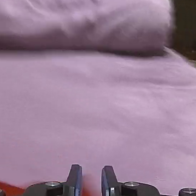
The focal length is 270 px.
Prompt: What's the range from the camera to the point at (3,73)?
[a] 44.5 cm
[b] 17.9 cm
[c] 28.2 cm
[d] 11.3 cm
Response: [a]

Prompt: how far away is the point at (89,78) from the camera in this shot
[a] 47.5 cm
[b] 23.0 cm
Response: [a]

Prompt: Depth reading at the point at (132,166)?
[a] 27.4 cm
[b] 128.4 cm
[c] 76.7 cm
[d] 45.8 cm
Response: [a]

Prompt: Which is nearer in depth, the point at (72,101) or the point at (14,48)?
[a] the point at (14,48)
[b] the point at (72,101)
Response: [b]

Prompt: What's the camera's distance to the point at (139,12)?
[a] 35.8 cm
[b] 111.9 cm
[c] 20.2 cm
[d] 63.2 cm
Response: [d]

